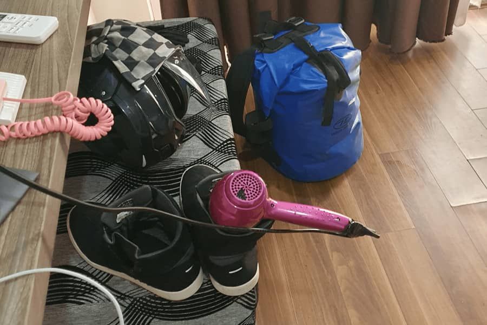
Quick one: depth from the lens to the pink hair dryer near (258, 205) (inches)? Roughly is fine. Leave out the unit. 46
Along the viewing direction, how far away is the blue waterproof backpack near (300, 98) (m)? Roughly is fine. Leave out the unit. 1.62
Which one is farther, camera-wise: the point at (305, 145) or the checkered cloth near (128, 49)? point at (305, 145)
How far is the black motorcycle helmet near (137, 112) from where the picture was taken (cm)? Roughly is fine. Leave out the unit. 130
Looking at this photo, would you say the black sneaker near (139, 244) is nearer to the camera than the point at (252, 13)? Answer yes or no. Yes.
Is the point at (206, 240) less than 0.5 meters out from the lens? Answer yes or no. No.
